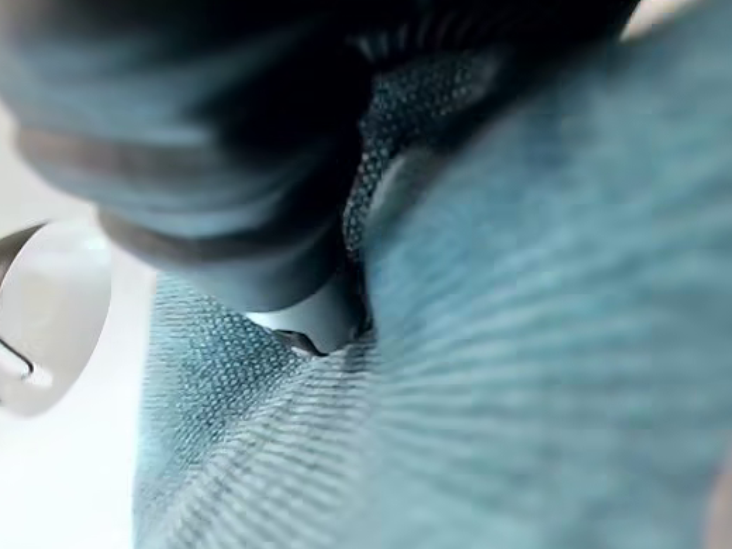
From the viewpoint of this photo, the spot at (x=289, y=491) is 9.5 centimeters away.
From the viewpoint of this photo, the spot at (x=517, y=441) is 6.2 centimeters away.
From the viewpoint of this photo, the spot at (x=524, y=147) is 8.2 centimeters away.
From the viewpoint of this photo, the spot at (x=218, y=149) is 6.5 centimeters away.
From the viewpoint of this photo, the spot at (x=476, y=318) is 7.0 centimeters away.
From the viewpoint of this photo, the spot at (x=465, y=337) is 7.2 centimeters away.
